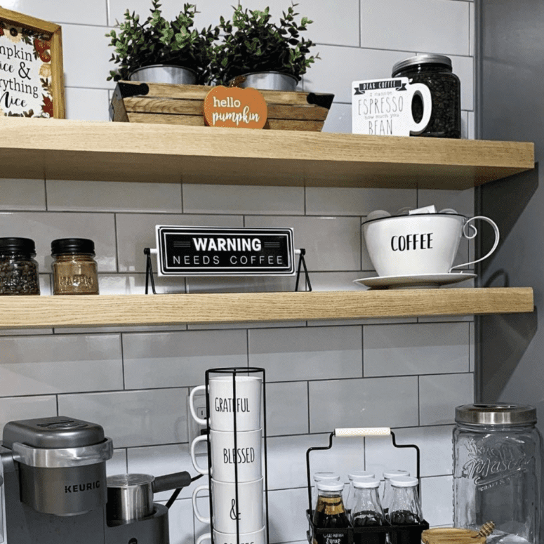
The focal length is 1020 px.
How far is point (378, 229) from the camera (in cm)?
172.0
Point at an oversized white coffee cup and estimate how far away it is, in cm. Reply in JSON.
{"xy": [420, 243], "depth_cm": 168.3}
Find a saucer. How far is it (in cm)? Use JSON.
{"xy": [413, 281], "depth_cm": 169.0}
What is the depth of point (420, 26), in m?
1.89
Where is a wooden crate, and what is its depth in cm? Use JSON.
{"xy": [193, 107], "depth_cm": 160.8}
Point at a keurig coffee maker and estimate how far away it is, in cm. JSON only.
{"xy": [43, 539], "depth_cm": 153.0}
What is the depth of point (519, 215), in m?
1.81
